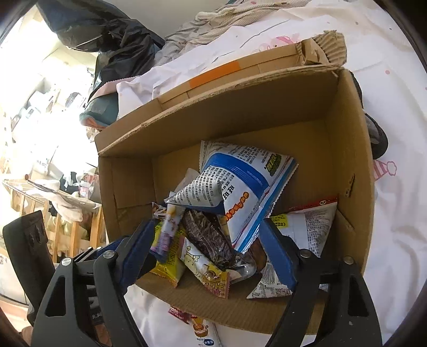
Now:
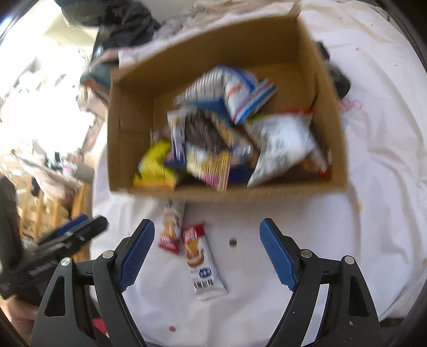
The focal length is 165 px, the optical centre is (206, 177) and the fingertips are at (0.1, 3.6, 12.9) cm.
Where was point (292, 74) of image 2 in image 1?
[319, 138]
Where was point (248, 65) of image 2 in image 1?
[262, 129]
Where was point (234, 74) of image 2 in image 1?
[237, 175]
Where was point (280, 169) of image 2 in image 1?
[280, 295]
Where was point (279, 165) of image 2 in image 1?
[279, 293]
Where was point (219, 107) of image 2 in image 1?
[220, 211]
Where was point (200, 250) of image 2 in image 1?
[204, 325]
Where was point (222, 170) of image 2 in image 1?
[221, 286]
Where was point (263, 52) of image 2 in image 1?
[282, 114]
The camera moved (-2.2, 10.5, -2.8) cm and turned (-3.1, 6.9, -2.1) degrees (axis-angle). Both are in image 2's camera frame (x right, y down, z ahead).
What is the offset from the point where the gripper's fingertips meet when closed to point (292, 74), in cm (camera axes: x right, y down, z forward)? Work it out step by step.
Match in image 1: (319, 138)
Lens distortion: too large to triangulate
Depth ≈ 18.0 cm
Right of the camera ≈ 12.5 cm
Down from the camera ≈ -14.9 cm
Offset = (right, down, depth) − fingertips = (12.5, -14.9, 18.0) − (0.1, 3.6, 12.9) = (12.4, -18.5, 5.1) cm
Between the fingers? no
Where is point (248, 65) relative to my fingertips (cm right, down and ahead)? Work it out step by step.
Match in image 1: (262, 129)
Lens distortion: too large to triangulate
Depth ≈ 19.8 cm
Right of the camera ≈ 6.2 cm
Down from the camera ≈ -16.6 cm
Offset = (right, down, depth) − fingertips = (6.2, -16.6, 19.8) − (0.1, 3.6, 12.9) = (6.1, -20.2, 6.9) cm
Between the fingers? no
